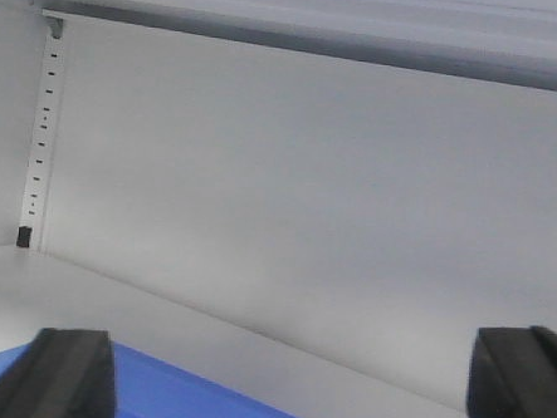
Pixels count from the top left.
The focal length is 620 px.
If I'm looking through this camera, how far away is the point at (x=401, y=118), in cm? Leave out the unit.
52.7
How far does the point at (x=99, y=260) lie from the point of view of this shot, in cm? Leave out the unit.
68.1
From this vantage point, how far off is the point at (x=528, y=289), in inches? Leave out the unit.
19.3
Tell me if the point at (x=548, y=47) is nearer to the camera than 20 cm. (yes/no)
no
